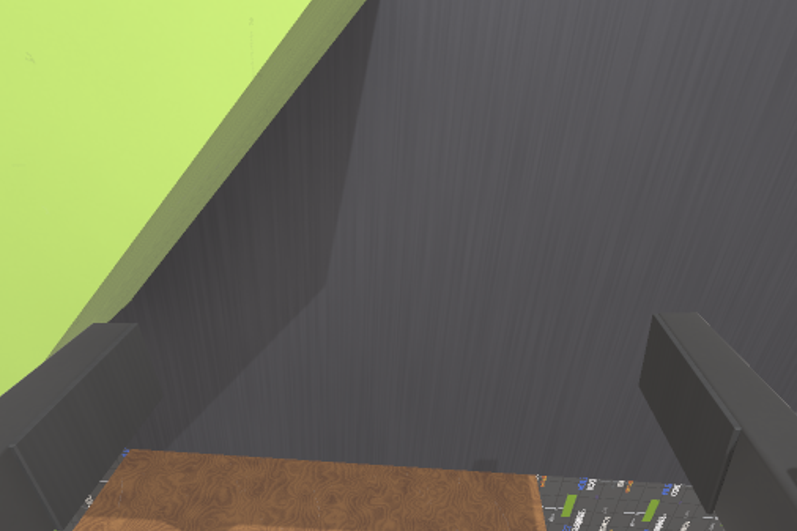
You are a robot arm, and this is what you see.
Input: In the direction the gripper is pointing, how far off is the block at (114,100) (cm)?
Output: 1.4 centimeters.
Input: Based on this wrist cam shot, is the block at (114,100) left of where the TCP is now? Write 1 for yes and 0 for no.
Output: 1
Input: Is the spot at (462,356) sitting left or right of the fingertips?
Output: Right.
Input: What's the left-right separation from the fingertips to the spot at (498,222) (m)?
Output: Right: 0.028 meters.
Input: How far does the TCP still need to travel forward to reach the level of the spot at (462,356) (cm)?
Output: 8.1 centimeters.
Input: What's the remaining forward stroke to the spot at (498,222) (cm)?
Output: 7.9 centimeters.
